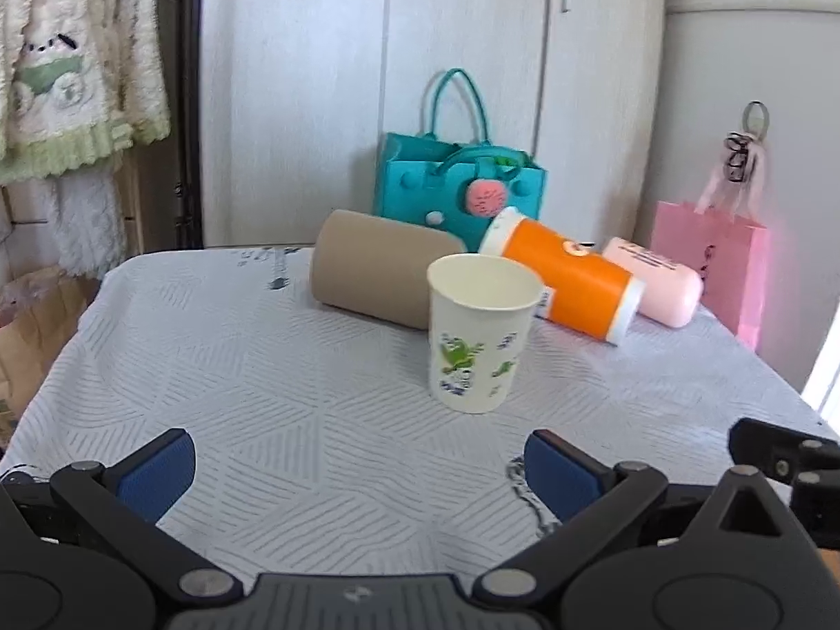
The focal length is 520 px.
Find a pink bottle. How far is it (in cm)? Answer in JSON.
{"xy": [671, 297], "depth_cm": 40.7}
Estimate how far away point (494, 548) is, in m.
0.210
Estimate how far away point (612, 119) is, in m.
1.041
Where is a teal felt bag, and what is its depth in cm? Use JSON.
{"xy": [425, 175], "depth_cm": 82.7}
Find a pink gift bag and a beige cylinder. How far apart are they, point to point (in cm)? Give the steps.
Pink gift bag: pixel (721, 243), depth ~ 80.7 cm
Beige cylinder: pixel (368, 266), depth ~ 36.8 cm
Gap in the image plane ~ 70.9 cm
Depth gap = 80.7 - 36.8 = 43.9 cm
Total distance = sqrt(gap in the image plane**2 + depth gap**2) = sqrt(70.9**2 + 43.9**2) = 83.4 cm
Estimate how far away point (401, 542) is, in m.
0.213
